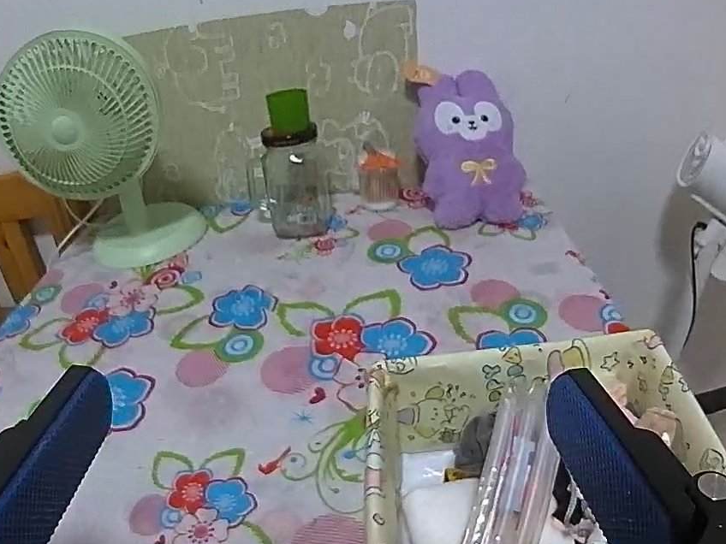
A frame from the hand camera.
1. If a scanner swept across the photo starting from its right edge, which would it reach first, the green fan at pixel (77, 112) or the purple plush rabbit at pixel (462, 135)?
the purple plush rabbit
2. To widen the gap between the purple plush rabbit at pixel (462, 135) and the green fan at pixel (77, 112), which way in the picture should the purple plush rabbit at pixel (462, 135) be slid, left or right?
right
